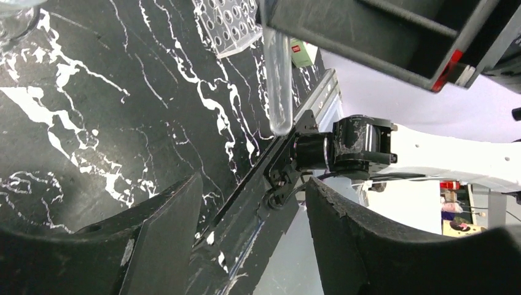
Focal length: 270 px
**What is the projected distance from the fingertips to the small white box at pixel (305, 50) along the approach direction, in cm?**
33.6

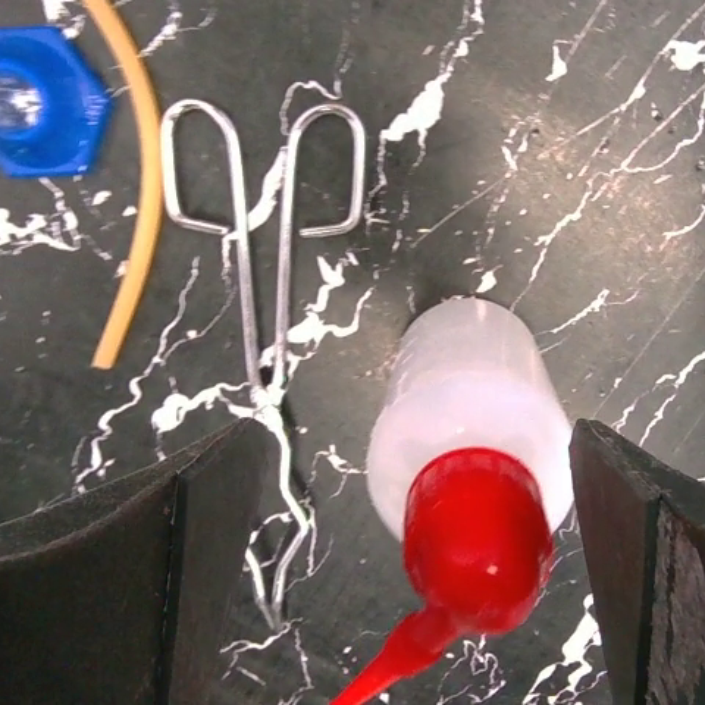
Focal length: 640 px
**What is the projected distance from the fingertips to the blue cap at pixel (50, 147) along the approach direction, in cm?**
12.9

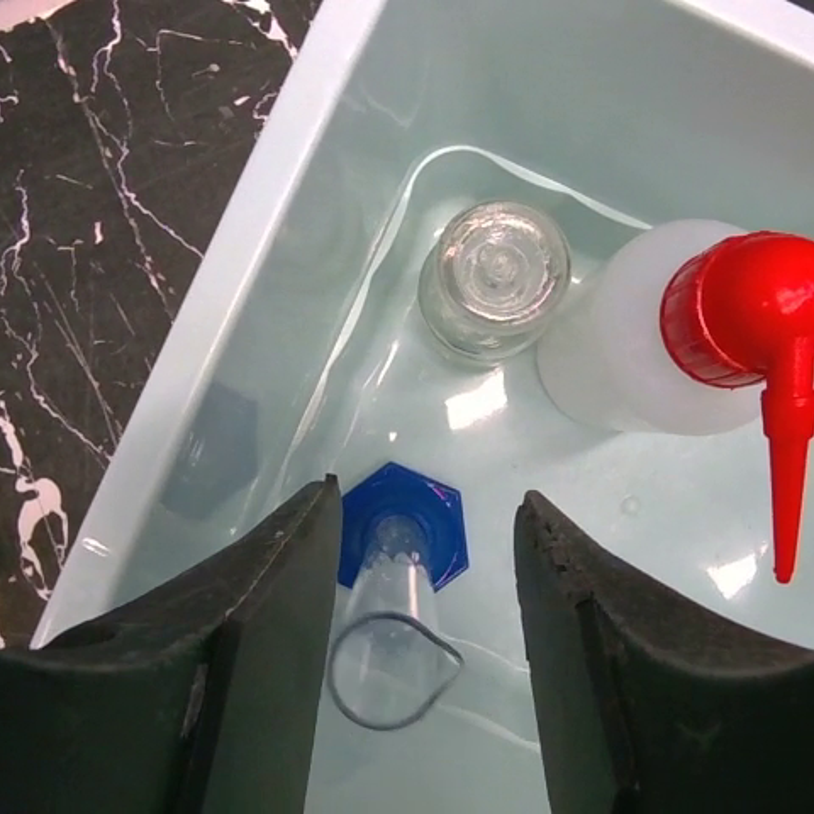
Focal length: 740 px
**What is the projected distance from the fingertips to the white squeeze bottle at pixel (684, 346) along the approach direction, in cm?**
3.8

